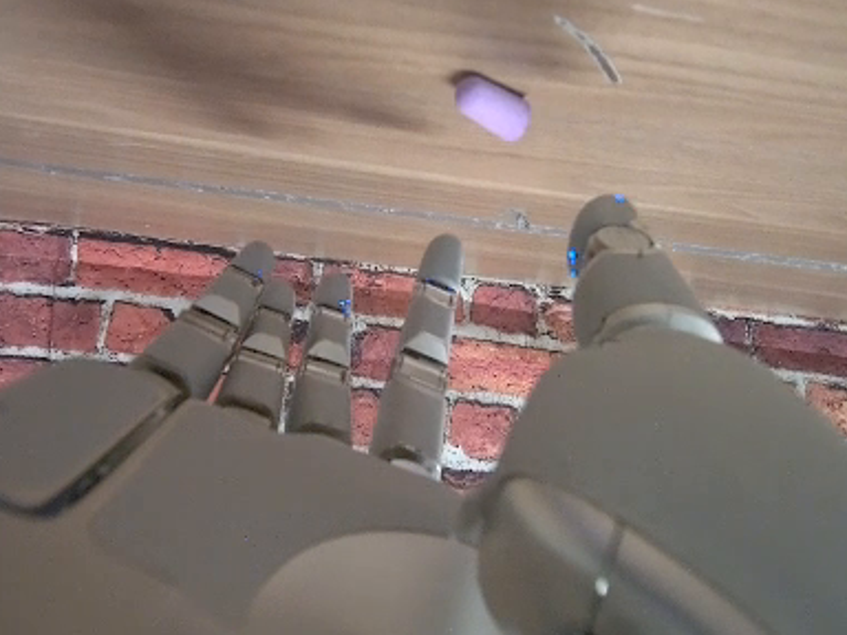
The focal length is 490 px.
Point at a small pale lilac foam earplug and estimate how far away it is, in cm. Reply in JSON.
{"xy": [490, 102], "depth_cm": 15.1}
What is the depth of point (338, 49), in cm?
14.7
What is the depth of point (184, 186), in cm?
32.7
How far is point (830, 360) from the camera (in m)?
0.639
